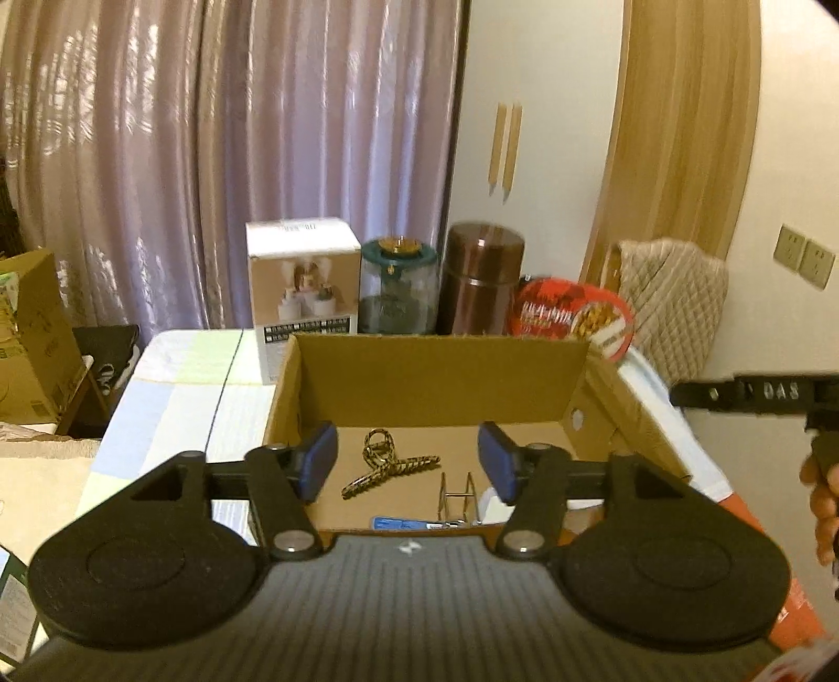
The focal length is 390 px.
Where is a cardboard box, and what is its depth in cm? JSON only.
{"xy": [304, 266], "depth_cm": 42.9}
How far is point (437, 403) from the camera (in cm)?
43.9
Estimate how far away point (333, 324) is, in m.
0.484
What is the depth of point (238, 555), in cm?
5.2
